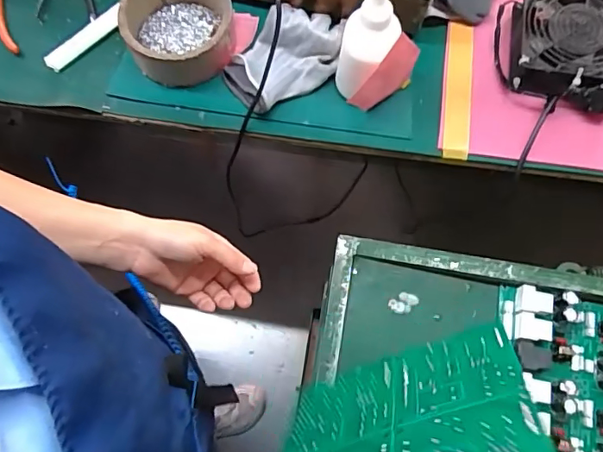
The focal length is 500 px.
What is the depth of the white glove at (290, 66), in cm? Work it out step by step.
Endpoints: (328, 17), (256, 113)
Actual span ≈ 13.5 cm
Span in pixels = √((328 - 256)² + (113 - 17)²) = 120 px
Depth = focal length × actual span / span in pixels = 500 × 13.5 / 120 = 56.2 cm
